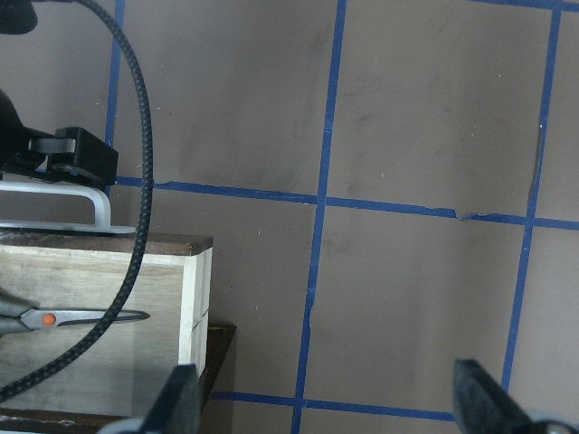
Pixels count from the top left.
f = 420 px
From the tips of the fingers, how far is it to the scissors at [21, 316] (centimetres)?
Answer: 29.4 cm
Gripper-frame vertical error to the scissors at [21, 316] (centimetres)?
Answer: down 4.1 cm
